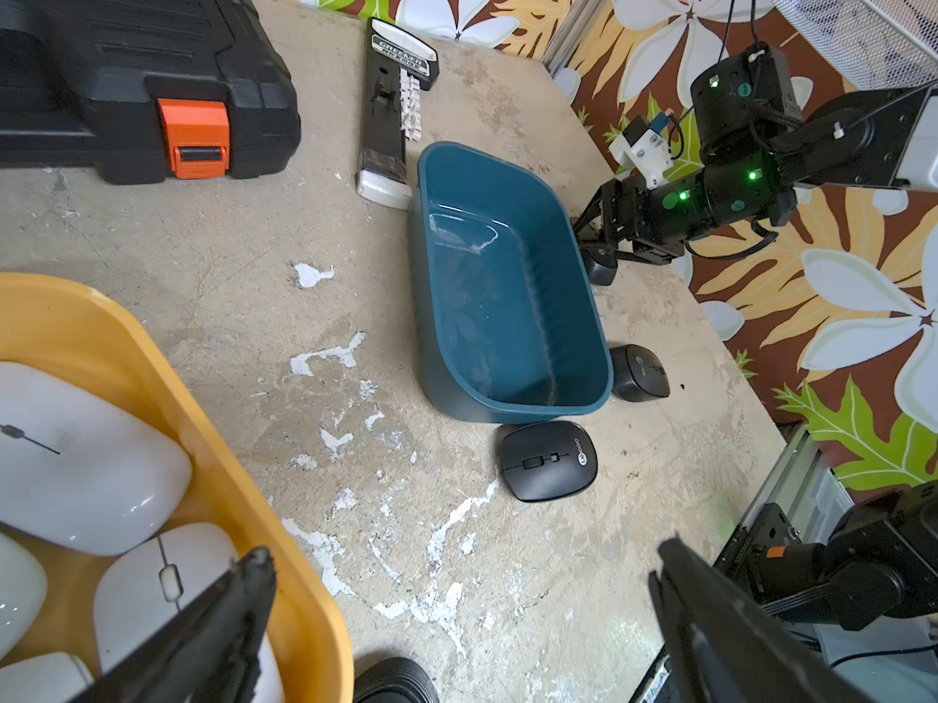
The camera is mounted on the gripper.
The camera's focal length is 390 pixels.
<question>what's the forward distance to the black mice located at x=550, y=462 from the fingertips along the tool axis</question>
<answer>about 0.180 metres</answer>
<question>Quick check: fingertips to the dark teal plastic tub located at x=515, y=362, along the approach axis, how far?</question>
<answer>about 0.268 metres</answer>
<question>From the wrist cam's point of view, where is the yellow bin located at x=46, y=323 relative to the gripper's aim, horizontally and vertically?</question>
<answer>left by 0.208 metres, up by 0.010 metres</answer>
<question>I want to know the distance between the gripper fingertips and the white mice located at x=26, y=447.</question>
<answer>about 0.215 metres</answer>
<question>Left/right offset of the dark teal plastic tub located at x=515, y=362 with respect to the end effector?</question>
<answer>right by 0.039 metres</answer>
<question>How far left/right must the TCP travel to sit in line with the black mice located at x=550, y=462?</question>
<answer>right by 0.061 metres</answer>
